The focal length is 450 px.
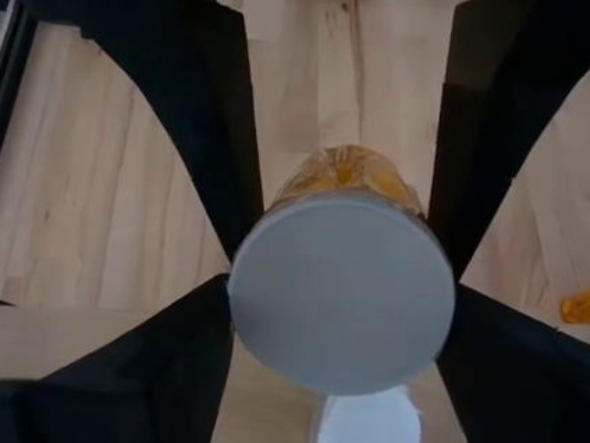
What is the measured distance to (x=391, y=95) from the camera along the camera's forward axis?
526mm

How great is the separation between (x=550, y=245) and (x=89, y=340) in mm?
439

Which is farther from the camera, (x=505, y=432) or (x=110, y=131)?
(x=110, y=131)

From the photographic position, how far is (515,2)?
3.38 inches

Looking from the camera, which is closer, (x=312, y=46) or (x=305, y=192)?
(x=305, y=192)

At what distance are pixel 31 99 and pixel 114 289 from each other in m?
0.250

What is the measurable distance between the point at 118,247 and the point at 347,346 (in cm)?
39.4

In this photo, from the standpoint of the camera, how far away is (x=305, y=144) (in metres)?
0.498

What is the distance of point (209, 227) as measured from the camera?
460mm

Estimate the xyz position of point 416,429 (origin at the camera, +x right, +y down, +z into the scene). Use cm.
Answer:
(5.2, 8.9, 19.1)

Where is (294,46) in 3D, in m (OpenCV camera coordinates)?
(-0.001, -0.212, 0.546)

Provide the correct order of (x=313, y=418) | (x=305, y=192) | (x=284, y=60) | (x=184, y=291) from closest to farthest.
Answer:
(x=305, y=192)
(x=313, y=418)
(x=184, y=291)
(x=284, y=60)

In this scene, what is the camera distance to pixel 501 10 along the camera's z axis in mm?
90

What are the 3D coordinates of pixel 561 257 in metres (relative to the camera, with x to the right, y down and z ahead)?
(0.276, 0.037, 0.462)

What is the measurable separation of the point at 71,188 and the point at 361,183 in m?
0.444

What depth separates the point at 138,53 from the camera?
0.086 m

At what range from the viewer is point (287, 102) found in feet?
1.695

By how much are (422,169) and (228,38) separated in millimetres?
424

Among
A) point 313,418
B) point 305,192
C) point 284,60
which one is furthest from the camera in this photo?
point 284,60

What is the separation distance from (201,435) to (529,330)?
0.195 feet

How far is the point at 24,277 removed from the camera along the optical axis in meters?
0.433

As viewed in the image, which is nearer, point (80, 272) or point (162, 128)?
point (80, 272)

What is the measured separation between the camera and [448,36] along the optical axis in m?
0.559
